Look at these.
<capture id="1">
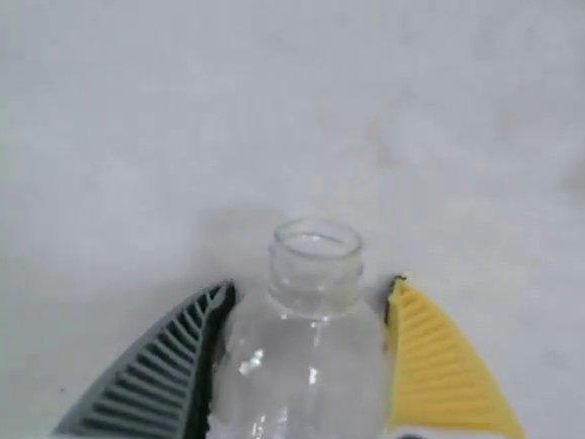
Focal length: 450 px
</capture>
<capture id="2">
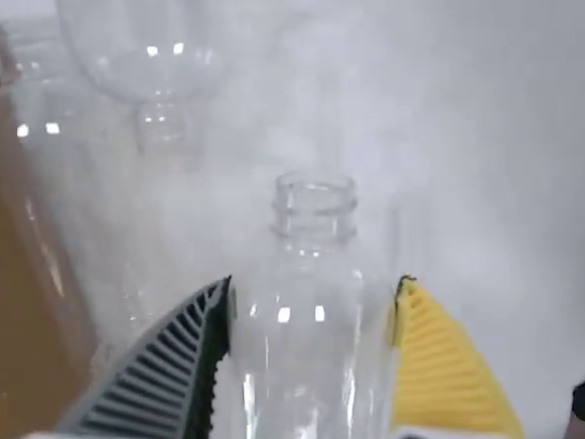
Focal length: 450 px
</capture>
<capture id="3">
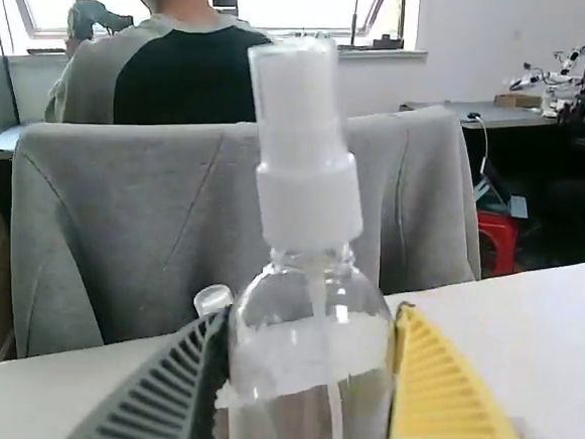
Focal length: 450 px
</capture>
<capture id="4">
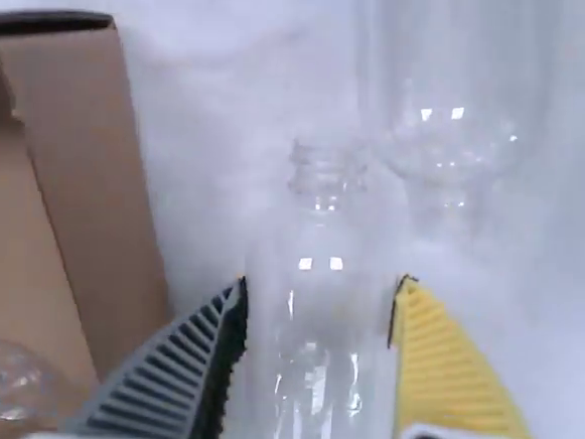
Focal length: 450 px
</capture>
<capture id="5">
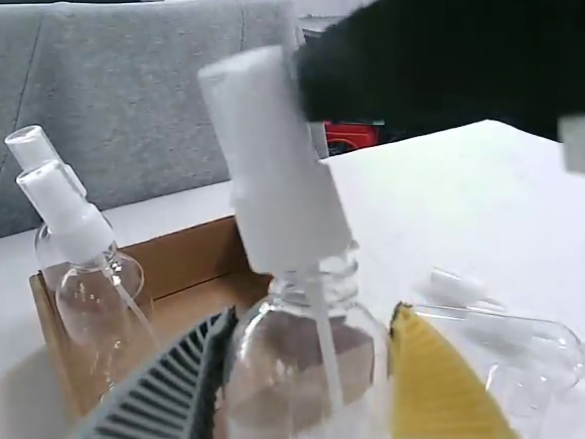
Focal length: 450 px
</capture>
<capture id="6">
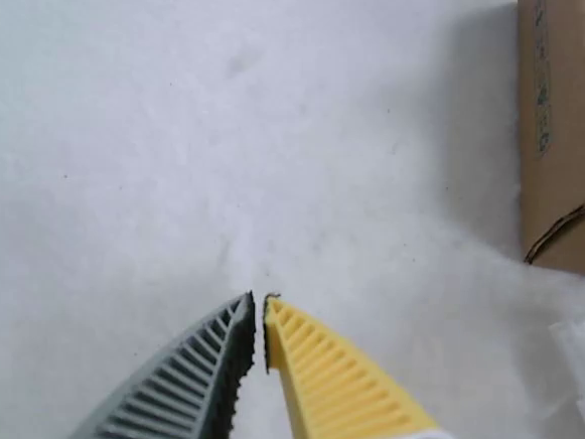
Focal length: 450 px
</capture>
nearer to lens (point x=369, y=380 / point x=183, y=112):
point x=369, y=380
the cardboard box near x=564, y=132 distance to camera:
16 cm
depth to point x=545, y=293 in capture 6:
18 cm
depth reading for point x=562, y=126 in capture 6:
16 cm
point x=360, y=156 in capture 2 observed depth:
16 cm
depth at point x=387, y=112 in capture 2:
15 cm
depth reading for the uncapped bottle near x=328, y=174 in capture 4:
14 cm
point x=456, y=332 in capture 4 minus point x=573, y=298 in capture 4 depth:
-5 cm
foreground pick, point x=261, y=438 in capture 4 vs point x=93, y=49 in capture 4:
point x=93, y=49 in capture 4
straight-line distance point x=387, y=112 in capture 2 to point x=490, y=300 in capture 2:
8 cm
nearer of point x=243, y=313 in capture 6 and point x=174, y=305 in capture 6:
point x=243, y=313 in capture 6
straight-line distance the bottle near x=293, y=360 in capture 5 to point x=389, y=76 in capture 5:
6 cm
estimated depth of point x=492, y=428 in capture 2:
8 cm
